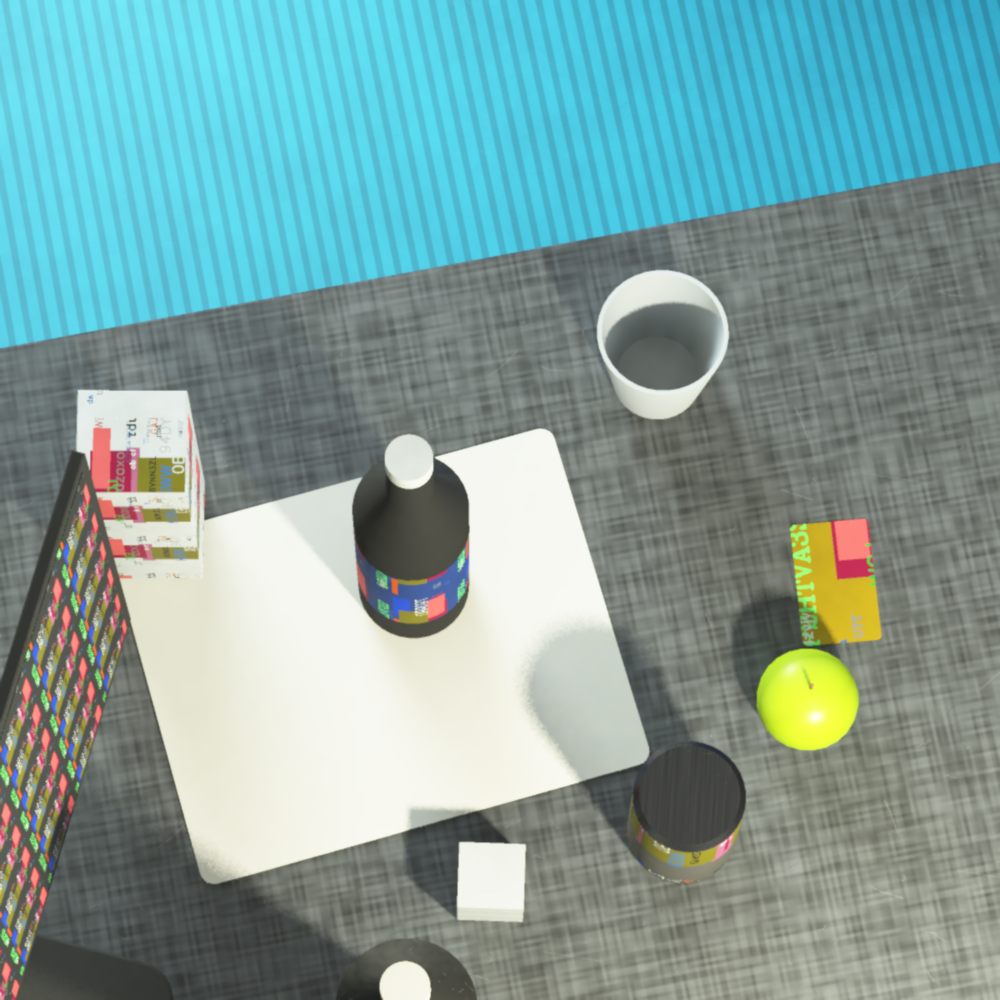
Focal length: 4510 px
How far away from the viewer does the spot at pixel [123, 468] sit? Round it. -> 2.9m, roughly.
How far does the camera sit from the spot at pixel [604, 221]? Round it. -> 3.8m or so.
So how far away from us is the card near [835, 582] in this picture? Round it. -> Roughly 3.1m from the viewpoint.
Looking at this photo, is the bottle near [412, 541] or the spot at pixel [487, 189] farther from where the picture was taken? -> That's the spot at pixel [487, 189].
